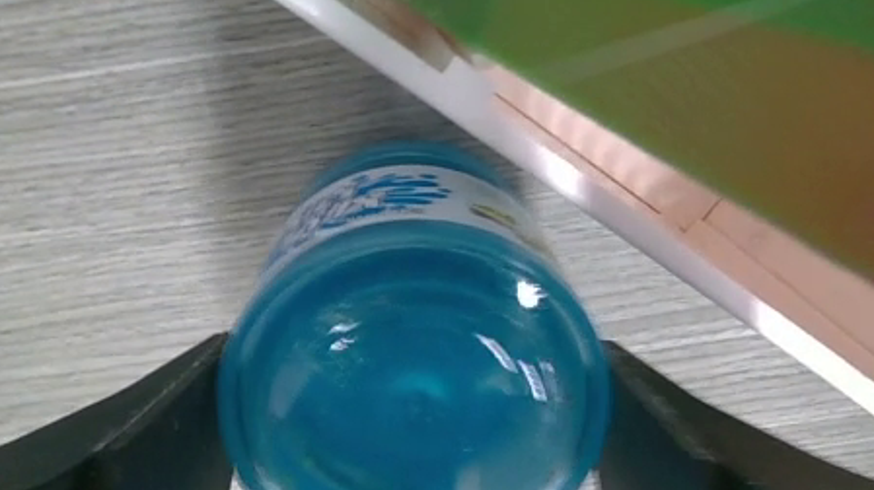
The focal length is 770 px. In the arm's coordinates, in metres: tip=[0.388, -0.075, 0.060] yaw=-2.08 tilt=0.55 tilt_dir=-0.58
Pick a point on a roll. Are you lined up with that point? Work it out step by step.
Roll: at (409, 461)
Going straight down, the gripper lands at: (413, 355)
Error right in the image ≈ -0.001 m
Error up in the image ≈ -0.004 m
Image right, in the arm's axes = (cos(yaw), sin(yaw)) = (cos(-2.08), sin(-2.08)) = (-0.487, -0.873)
Image up, in the arm's axes = (-sin(yaw), cos(yaw)) = (0.873, -0.487)
Move = error right × image right + error up × image up = -0.001 × (-0.487, -0.873) + (-0.004) × (0.873, -0.487) = (-0.003, 0.003) m
New position = tip + move = (0.388, -0.075) + (-0.003, 0.003) = (0.385, -0.072) m
Length of the move = √((-0.003)² + 0.003²) = 0.004 m
Lined up (within 0.02 m)? 0.004 < 0.02, so yes
